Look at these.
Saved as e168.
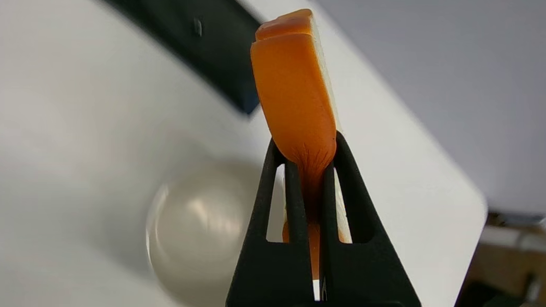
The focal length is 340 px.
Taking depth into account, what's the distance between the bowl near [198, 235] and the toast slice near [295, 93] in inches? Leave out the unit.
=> 8
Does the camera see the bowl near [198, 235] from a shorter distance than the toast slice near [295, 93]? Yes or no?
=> no
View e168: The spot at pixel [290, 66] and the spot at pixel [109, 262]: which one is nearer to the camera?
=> spot at pixel [290, 66]
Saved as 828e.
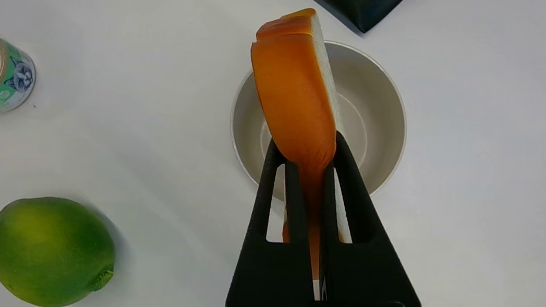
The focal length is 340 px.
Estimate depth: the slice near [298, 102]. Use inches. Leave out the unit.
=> 4
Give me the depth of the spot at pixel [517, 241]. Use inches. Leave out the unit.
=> 11
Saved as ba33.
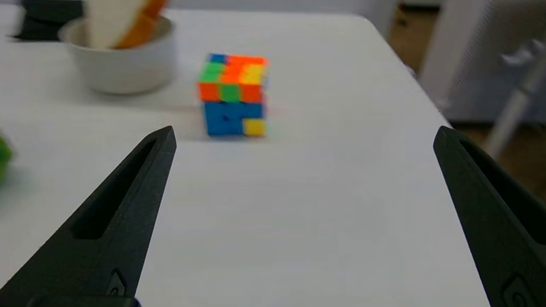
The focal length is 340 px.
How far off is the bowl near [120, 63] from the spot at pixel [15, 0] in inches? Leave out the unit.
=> 16
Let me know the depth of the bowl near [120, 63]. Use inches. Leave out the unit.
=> 13
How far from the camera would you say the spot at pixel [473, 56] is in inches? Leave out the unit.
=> 62
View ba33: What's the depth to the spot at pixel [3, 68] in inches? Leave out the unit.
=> 16
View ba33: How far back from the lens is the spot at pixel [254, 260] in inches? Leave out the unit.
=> 9
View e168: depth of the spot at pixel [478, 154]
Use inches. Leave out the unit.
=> 17
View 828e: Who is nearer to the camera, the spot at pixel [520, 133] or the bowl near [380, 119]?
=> bowl near [380, 119]
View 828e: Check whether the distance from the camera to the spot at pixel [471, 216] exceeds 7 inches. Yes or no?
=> yes
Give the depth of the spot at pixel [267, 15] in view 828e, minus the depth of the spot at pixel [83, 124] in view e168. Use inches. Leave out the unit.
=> 2
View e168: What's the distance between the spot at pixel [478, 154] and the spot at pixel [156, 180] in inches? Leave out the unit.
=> 16
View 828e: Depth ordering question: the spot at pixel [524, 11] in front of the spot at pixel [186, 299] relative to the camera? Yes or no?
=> no
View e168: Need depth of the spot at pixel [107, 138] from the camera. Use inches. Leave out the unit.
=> 11
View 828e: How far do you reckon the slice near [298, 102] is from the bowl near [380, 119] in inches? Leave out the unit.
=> 6
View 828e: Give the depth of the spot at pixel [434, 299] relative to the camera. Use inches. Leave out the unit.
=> 10
